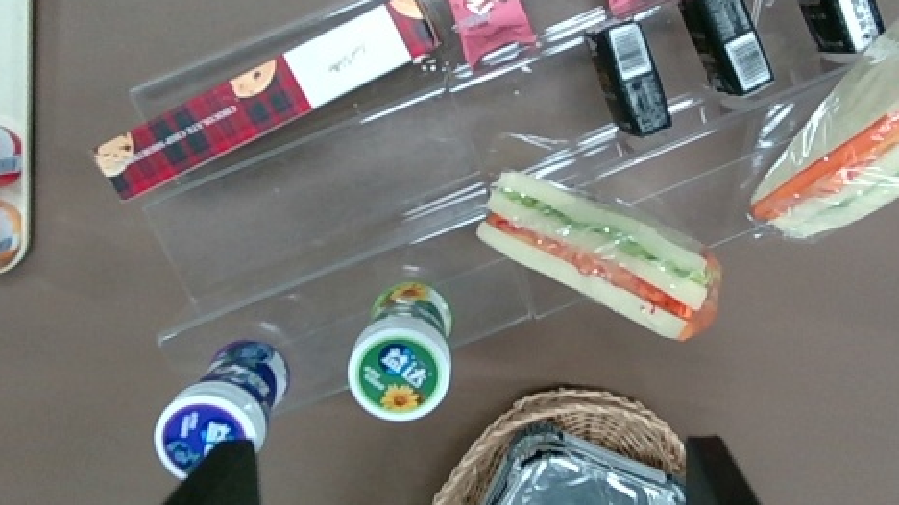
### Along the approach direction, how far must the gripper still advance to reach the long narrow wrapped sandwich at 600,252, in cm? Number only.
25.0

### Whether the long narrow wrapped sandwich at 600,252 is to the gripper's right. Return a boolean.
True

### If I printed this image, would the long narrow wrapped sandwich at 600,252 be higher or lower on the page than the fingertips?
Higher

